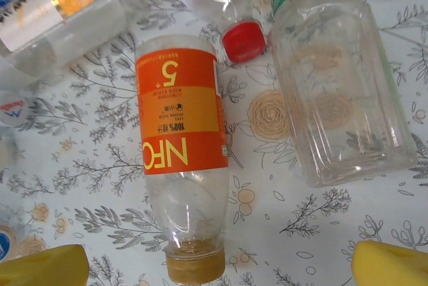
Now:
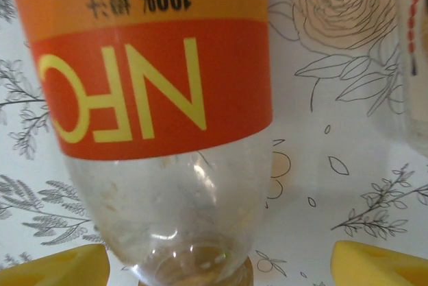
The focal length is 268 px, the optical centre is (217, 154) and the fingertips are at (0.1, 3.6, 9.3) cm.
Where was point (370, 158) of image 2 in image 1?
[293, 191]
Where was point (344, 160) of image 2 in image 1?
[281, 193]
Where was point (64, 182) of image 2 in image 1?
[135, 209]
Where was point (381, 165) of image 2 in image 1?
[299, 195]
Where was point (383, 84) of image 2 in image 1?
[294, 154]
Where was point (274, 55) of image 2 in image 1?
[243, 142]
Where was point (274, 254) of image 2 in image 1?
[249, 249]
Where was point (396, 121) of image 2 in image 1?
[303, 172]
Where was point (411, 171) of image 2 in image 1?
[315, 198]
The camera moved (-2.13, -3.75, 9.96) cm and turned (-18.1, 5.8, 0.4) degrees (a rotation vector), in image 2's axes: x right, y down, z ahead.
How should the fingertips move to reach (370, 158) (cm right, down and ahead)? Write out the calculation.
In image 1: (293, 191)
Lens distortion: small
With the camera's turn undone = (293, 191) rotated by (18.1, -5.8, -0.4) degrees = (265, 105)
Disparity in x = 265 − 370 = -105 px
Pixels from centre = 265 − 217 = 48 px
Depth = (focal length × move right − pixels from centre × move ahead) / disparity = (268 × (-2.13) − 48 × 9.96) / (-105) = (-570.84 − 478.08) / (-105) = -1048.92 / (-105) = 10.0 cm
Right of the camera = (x − centre x) × depth / focal length = (370 − 217) × 10.0 / 268 = 5.7 cm
Down from the camera = (y − centre y) × depth / focal length = (158 − 154) × 10.0 / 268 = 0.1 cm
From the fingertips = (right, down, depth) − fingertips = (5.7, 0.1, 10.0) − (0.1, 3.6, 9.3) = (5.6, -3.5, 0.7) cm
If I closed now, would that point be between the fingertips? no
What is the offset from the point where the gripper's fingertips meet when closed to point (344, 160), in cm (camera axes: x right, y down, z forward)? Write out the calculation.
In image 1: (281, 193)
Lens distortion: small
With the camera's turn undone = (281, 193) rotated by (18.1, -5.8, -0.4) degrees = (253, 107)
Disparity in x = 253 − 344 = -91 px
Pixels from centre = 253 − 217 = 36 px
Depth = (focal length × move right − pixels from centre × move ahead) / disparity = (268 × (-2.13) − 36 × 9.96) / (-91) = (-570.84 − 358.56) / (-91) = -929.4 / (-91) = 10.2 cm
Right of the camera = (x − centre x) × depth / focal length = (344 − 217) × 10.2 / 268 = 4.8 cm
Down from the camera = (y − centre y) × depth / focal length = (160 − 154) × 10.2 / 268 = 0.2 cm
From the fingertips = (right, down, depth) − fingertips = (4.8, 0.2, 10.2) − (0.1, 3.6, 9.3) = (4.7, -3.4, 0.9) cm
If I closed now, would that point be between the fingertips? no
